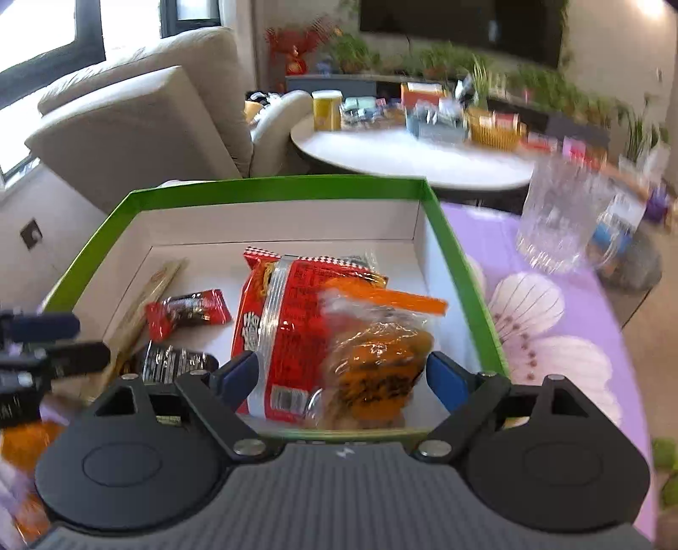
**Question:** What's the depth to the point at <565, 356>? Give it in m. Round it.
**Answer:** 0.19 metres from the camera.

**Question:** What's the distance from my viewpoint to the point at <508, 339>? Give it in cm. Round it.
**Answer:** About 21 centimetres.

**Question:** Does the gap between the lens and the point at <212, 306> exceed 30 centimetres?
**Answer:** Nope

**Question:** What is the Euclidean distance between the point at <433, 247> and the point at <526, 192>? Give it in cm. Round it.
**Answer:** Around 62 centimetres, point to point.

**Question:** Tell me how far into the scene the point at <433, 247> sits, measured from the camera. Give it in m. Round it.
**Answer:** I'd say 0.23 metres.

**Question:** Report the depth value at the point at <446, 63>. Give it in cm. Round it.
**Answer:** About 171 centimetres.

